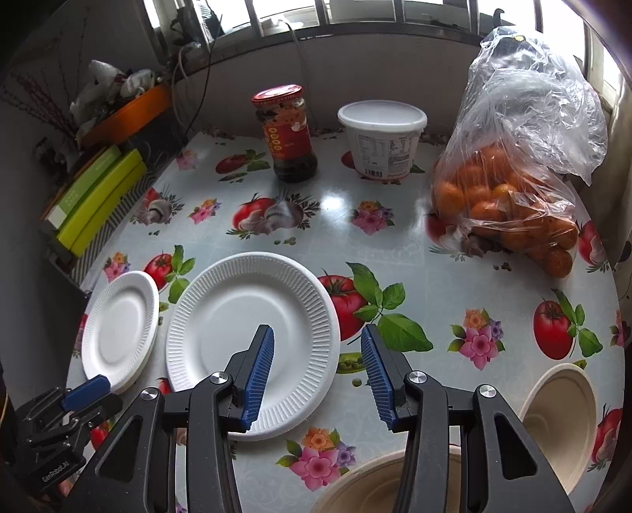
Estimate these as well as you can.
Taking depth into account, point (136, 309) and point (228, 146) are 381 mm apart.
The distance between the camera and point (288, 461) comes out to 148 mm.
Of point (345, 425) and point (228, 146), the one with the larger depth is point (228, 146).
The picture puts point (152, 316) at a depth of 229 mm.
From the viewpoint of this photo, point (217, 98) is 437 mm away.
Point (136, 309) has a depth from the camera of 256 mm.
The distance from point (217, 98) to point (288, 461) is 664 mm.
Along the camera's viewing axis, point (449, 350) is 177 mm out.
